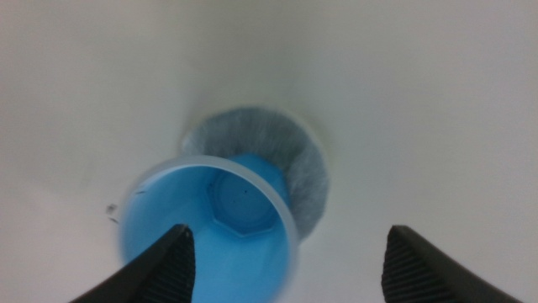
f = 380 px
[request] how far is the cup in front of gripper along the direction its pointing
(Unit: inches)
[reply] About 3.5 in.
[request] To get my fingers lined up with the cup, which way and how far do I move sideways (inches)?
[reply] Left: 1.5 in.
